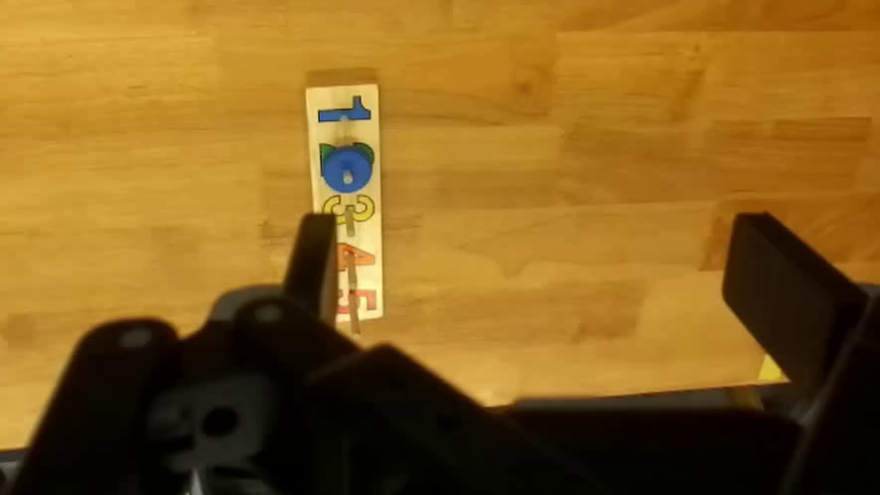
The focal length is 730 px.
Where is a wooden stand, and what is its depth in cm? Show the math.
Position in the image: (366, 236)
Edge pixels: (312, 202), (380, 201)
Apparent size = sqrt((380 - 312)^2 + (202 - 201)^2) = 68 px
Physical size ≈ 5.5 cm
Depth = focal length * physical size / apparent size = 730 * 5.5 / 68 = 59.0 cm
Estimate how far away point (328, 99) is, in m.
0.548
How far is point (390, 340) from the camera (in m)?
0.658
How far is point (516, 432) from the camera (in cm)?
8.0
